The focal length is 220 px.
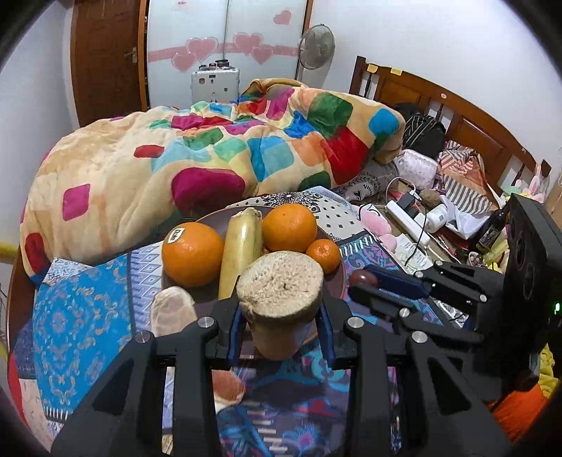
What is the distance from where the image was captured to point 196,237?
0.629 feet

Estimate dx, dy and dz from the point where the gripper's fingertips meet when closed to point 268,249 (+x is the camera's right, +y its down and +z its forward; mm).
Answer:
(-15, -9, 109)

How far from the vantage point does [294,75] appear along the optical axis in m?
1.807

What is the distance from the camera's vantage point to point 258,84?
0.876 meters

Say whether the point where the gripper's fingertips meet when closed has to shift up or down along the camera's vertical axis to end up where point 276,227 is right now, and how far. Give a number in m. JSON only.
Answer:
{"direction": "up", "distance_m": 0.034}

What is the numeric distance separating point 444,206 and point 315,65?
1516mm

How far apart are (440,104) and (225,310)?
4.673 ft

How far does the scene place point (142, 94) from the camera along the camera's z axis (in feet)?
4.181

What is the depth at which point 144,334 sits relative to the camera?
2.50 inches

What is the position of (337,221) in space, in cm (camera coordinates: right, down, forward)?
(8.0, -0.7, 30.1)

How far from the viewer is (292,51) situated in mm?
1611

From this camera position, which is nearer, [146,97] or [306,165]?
[306,165]

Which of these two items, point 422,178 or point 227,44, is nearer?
point 422,178

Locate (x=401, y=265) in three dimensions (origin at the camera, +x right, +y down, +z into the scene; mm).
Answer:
(163, 53, 259)

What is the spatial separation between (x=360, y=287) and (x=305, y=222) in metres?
0.102

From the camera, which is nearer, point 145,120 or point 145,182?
point 145,182

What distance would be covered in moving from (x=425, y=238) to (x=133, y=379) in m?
0.683

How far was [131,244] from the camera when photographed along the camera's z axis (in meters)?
0.358

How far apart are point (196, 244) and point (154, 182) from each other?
0.888 ft

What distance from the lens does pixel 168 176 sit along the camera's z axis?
1.224 feet

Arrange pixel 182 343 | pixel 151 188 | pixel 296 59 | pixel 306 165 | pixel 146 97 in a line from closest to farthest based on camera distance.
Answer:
pixel 182 343 < pixel 151 188 < pixel 306 165 < pixel 146 97 < pixel 296 59

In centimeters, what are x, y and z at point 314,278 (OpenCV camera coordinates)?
(1.5, 2.4, 9.7)

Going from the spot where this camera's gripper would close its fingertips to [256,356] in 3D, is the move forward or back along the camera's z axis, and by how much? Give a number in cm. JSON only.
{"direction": "forward", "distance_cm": 2.1}

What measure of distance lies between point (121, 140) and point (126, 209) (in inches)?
14.67

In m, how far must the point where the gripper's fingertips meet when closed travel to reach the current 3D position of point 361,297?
0.064

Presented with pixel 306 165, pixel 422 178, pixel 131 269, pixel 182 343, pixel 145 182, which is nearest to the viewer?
pixel 182 343

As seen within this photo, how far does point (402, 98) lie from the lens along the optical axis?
1048 mm
